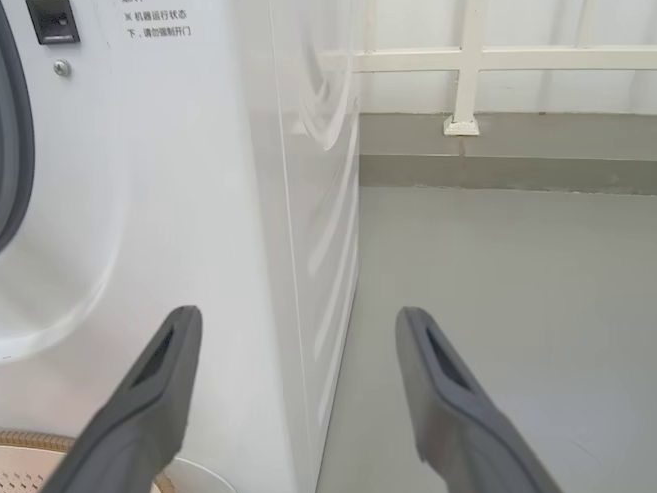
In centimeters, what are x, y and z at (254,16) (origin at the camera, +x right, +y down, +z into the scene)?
(-3.5, -10.7, 23.3)

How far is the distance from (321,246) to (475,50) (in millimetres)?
829

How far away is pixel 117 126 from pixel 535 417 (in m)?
0.577

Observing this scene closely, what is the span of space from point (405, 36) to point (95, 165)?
1050mm

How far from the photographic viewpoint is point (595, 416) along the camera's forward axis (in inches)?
24.01

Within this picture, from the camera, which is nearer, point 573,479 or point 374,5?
point 573,479

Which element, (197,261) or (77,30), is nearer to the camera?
(77,30)

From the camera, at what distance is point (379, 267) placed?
34.77 inches

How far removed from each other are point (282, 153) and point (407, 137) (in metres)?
0.926

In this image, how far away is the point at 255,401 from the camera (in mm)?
347

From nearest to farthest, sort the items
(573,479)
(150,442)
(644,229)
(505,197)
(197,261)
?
(150,442) < (197,261) < (573,479) < (644,229) < (505,197)

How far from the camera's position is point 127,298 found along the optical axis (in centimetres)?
30.8

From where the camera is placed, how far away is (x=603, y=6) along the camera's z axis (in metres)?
1.114

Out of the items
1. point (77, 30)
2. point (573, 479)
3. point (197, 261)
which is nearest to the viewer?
point (77, 30)

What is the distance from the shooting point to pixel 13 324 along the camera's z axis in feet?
1.220

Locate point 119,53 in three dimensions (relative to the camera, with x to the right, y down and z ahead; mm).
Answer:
(-97, -89, 223)

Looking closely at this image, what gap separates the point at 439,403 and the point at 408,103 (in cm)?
125.6

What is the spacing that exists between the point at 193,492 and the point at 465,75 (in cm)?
100.9

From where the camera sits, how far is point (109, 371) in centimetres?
35.5

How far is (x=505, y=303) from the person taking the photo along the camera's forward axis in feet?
2.609

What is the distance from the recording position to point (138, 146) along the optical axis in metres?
0.248

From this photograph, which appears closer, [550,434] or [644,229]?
[550,434]

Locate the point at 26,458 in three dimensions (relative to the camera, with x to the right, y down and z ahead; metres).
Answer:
(-0.288, 0.202, 0.425)
